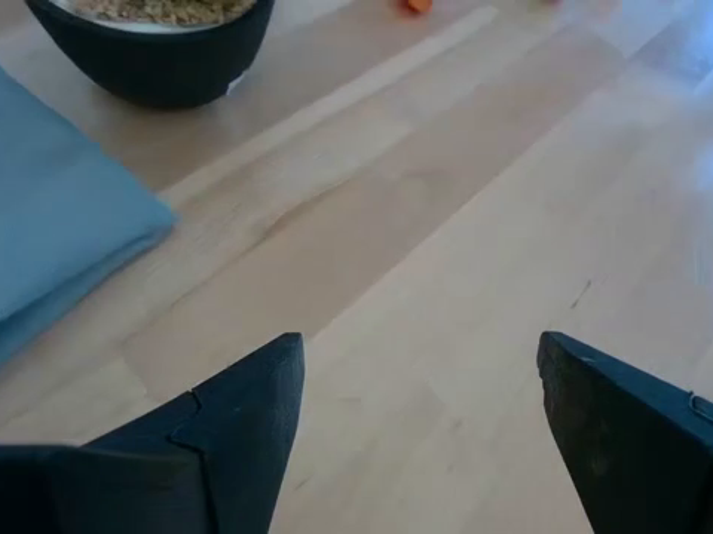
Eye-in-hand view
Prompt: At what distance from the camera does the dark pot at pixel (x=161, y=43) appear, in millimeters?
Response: 186

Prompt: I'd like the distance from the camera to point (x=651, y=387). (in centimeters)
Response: 7.3

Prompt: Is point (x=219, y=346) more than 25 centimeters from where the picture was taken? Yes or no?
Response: no

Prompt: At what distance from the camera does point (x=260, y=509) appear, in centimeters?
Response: 8.4

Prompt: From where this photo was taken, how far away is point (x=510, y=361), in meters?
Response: 0.226

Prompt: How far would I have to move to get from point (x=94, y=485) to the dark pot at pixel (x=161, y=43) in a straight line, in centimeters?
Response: 18.4

